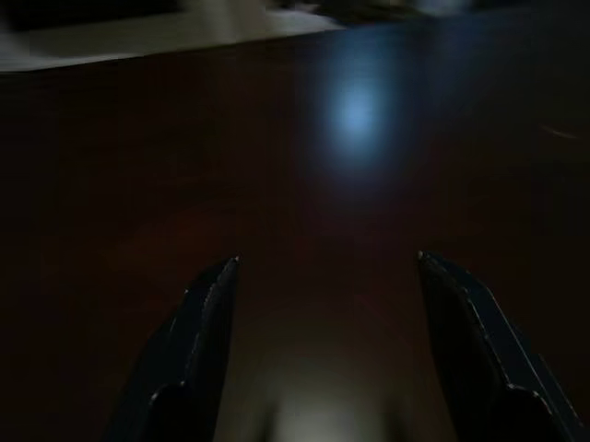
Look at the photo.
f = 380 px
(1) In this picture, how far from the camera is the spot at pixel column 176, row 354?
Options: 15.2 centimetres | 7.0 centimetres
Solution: 7.0 centimetres
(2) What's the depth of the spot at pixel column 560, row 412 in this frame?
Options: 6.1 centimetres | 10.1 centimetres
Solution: 6.1 centimetres
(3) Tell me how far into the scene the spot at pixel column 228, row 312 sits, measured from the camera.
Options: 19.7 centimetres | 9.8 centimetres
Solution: 9.8 centimetres
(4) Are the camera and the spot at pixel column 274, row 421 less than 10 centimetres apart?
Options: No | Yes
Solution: No
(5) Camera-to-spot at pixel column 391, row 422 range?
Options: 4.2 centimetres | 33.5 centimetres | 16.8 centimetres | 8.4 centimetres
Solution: 16.8 centimetres
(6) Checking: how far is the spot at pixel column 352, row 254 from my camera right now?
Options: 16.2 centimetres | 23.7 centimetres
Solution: 23.7 centimetres
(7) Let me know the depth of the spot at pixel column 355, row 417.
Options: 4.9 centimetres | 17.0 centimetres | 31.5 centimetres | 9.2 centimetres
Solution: 17.0 centimetres
